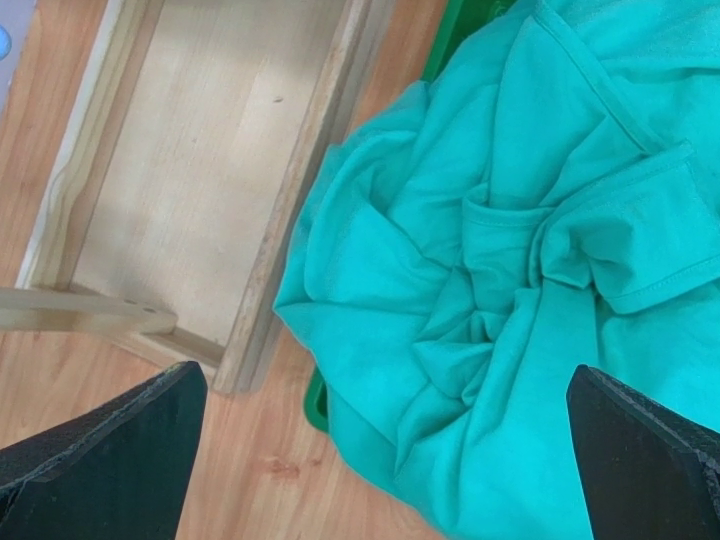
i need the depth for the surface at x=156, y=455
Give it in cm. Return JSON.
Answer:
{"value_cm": 12.0}
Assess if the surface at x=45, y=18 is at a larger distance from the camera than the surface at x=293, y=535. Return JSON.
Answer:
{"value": true}
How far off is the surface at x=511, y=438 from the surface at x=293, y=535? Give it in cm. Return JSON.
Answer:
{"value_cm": 30.4}
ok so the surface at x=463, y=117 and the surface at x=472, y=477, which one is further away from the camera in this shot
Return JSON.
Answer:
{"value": "surface at x=463, y=117"}
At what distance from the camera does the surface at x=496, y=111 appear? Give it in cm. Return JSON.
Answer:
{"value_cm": 36.8}
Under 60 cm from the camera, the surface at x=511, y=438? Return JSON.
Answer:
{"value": true}
